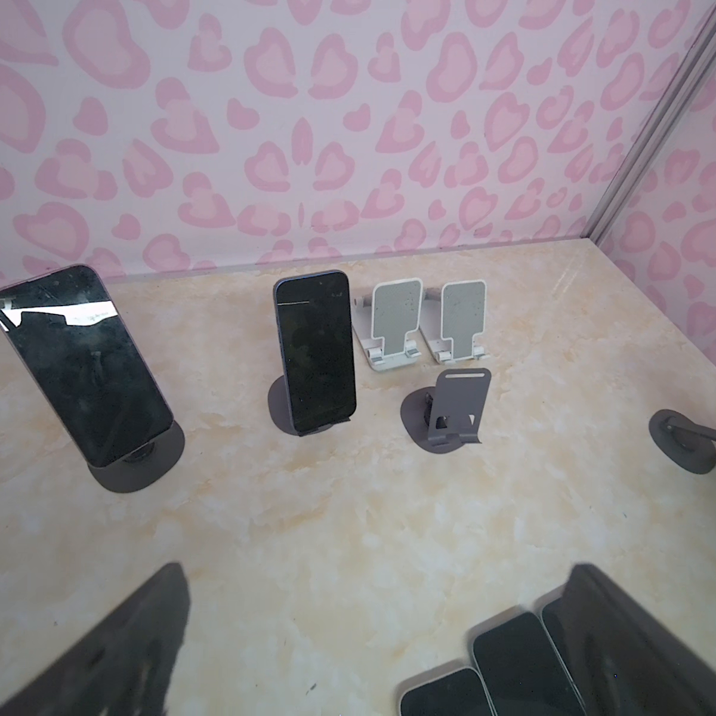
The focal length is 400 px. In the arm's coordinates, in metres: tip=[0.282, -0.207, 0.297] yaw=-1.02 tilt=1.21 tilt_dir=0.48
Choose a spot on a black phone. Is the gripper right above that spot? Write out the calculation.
Black phone: pixel (451, 694)
Going straight down, the gripper lands at: (307, 700)
Gap right in the picture: about 0.112 m
Gap up in the picture: about 0.002 m
Picture right, in the arm's axes = (cos(yaw), sin(yaw)) = (cos(-1.02), sin(-1.02)) = (0.523, -0.852)
Picture up, in the arm's axes = (-sin(yaw), cos(yaw)) = (0.852, 0.523)
Move = gap right * picture right + gap up * picture up = 0.112 * (0.523, -0.852) + 0.002 * (0.852, 0.523) = (0.060, -0.094) m
Goal = tip + move = (0.282, -0.207) + (0.060, -0.094) = (0.342, -0.301) m
Length of the move = sqrt(0.060^2 + (-0.094)^2) = 0.112 m
Lined up (within 0.02 m)? 0.112 >= 0.02, so no
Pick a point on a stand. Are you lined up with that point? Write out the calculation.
Stand: pixel (149, 460)
Going straight down, the gripper lands at: (307, 700)
Gap right in the picture: about -0.171 m
Gap up in the picture: about 0.172 m
Picture right, in the arm's axes = (cos(yaw), sin(yaw)) = (cos(-1.02), sin(-1.02)) = (0.523, -0.852)
Picture up, in the arm's axes = (-sin(yaw), cos(yaw)) = (0.852, 0.523)
Move = gap right * picture right + gap up * picture up = -0.171 * (0.523, -0.852) + 0.172 * (0.852, 0.523) = (0.057, 0.236) m
Goal = tip + move = (0.282, -0.207) + (0.057, 0.236) = (0.339, 0.029) m
Length of the move = sqrt(0.057^2 + 0.236^2) = 0.243 m
Lined up (within 0.02 m)? 0.243 >= 0.02, so no
